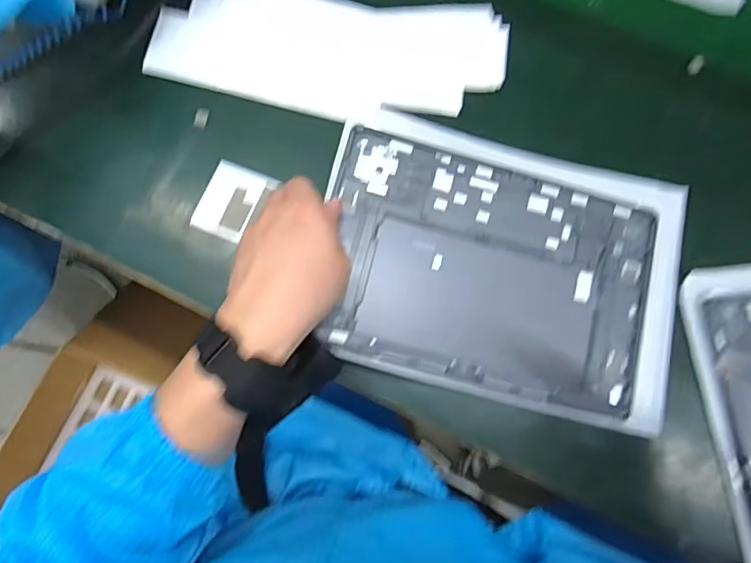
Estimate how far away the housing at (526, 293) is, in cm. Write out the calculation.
Endpoints: (328, 191), (678, 282)
Actual size ≈ 27.9 cm
Size in pixels = √((678 − 328)² + (282 − 191)²) = 362 px
Focal length ≈ 520 px
Distance from the camera = focal length × actual size / size in pixels = 520 × 27.9 / 362 = 40.1 cm
